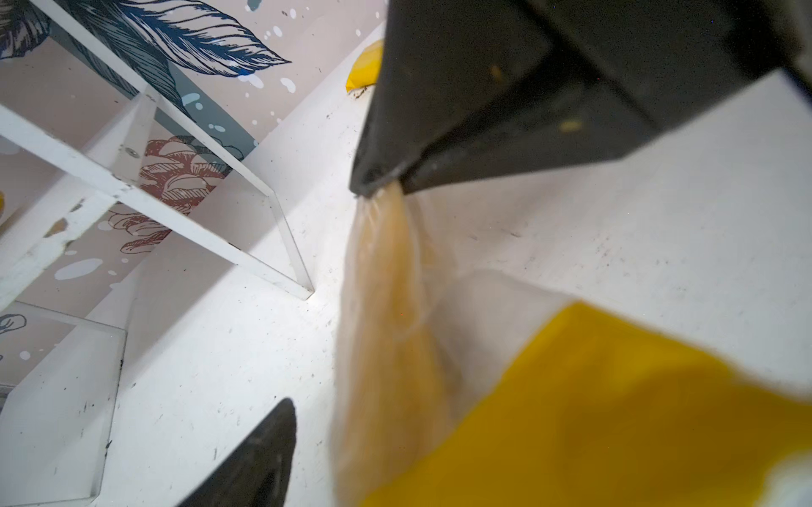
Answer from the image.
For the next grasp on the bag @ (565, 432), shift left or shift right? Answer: right
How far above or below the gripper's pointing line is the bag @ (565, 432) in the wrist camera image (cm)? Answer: down by 5
